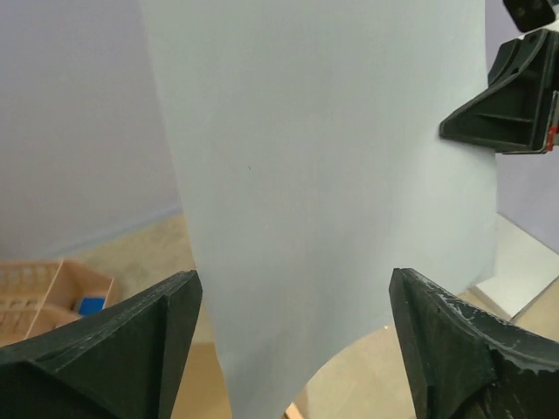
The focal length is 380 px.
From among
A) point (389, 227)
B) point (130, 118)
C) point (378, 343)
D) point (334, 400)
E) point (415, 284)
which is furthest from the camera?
point (130, 118)

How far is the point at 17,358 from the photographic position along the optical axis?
6.6 centimetres

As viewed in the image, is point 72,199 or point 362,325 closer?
point 362,325

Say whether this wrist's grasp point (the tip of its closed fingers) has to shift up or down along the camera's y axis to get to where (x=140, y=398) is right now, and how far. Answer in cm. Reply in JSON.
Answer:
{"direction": "down", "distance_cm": 2.3}

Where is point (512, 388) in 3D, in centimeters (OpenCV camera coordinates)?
(4.0, 3.1, 6.0)

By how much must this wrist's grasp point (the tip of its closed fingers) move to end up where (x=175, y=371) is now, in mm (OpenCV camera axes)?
(-41, 26, -23)

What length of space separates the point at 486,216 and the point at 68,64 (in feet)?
1.958

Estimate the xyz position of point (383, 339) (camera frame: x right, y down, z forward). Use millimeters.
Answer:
(172, 215, 606)

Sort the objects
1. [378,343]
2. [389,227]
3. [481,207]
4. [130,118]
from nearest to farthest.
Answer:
[389,227], [481,207], [378,343], [130,118]

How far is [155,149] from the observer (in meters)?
0.729

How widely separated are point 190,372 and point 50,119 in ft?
1.443

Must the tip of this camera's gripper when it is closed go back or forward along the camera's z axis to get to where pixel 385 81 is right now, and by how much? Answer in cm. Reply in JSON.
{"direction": "forward", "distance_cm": 10.7}

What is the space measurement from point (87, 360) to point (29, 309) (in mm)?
643

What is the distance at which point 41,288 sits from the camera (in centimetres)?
62.9

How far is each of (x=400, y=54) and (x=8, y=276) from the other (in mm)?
652

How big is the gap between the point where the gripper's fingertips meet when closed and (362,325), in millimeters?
172

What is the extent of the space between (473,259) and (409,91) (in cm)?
17.7

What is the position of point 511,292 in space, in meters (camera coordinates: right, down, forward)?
(0.432, 0.156, 0.655)

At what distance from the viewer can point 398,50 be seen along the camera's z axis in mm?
256

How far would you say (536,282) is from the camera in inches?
26.57

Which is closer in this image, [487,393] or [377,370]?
[487,393]

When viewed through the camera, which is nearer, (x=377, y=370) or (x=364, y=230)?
(x=364, y=230)

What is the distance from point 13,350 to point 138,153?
683 mm

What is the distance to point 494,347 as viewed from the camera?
0.225 ft

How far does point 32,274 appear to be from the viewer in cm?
61.3

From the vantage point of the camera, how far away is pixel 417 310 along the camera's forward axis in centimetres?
11.7

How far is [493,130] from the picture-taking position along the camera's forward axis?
0.296 metres
